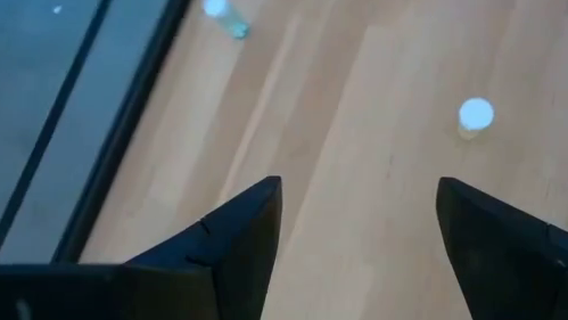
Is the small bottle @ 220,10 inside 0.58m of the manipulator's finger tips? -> yes
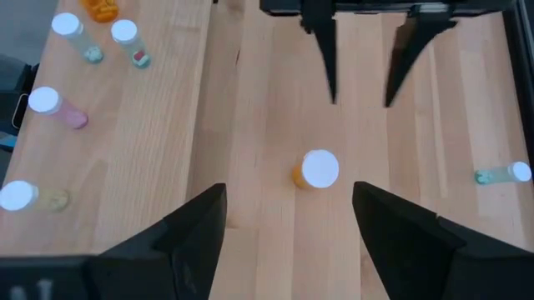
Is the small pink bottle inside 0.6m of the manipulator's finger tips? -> yes
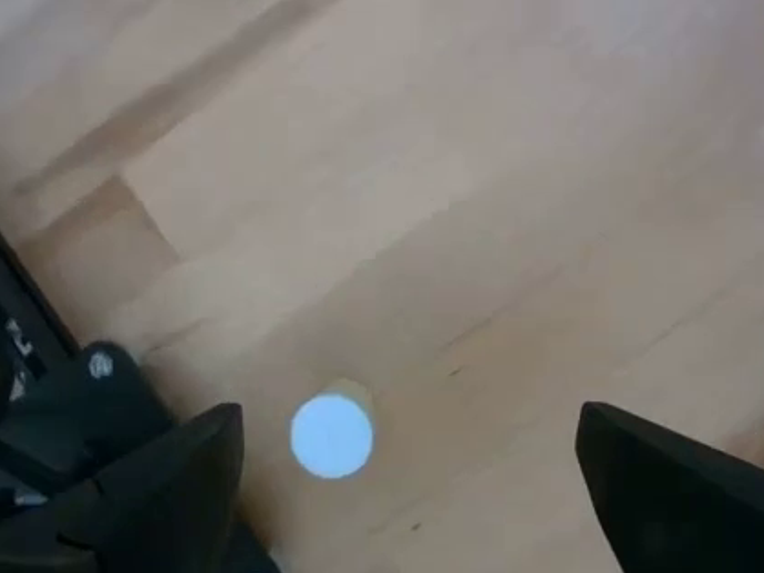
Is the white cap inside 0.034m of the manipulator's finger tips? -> no
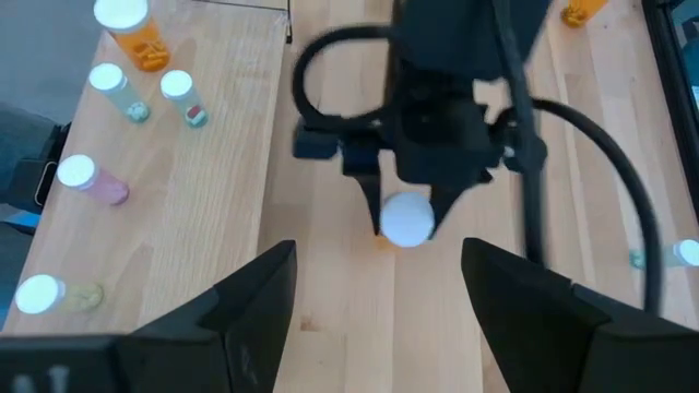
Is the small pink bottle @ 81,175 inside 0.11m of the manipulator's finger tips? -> no
